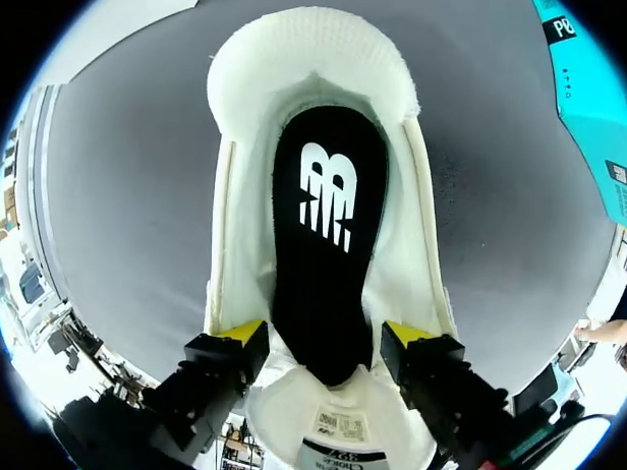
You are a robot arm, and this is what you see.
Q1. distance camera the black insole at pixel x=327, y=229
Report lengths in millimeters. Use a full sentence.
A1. The estimated depth of the black insole at pixel x=327, y=229 from the camera is 118 mm.

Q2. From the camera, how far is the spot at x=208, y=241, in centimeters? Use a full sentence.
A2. The camera is separated from the spot at x=208, y=241 by 17.1 cm.

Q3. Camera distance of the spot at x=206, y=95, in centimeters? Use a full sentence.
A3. The estimated depth of the spot at x=206, y=95 from the camera is 12.6 cm.

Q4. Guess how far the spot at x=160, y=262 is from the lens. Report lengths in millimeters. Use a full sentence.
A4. The spot at x=160, y=262 appears at a camera distance of 185 mm.

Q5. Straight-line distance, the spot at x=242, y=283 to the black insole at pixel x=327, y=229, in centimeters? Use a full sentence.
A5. The 3D distance between the spot at x=242, y=283 and the black insole at pixel x=327, y=229 comes to 5.3 cm.

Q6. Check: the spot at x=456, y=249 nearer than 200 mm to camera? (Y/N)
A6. Y

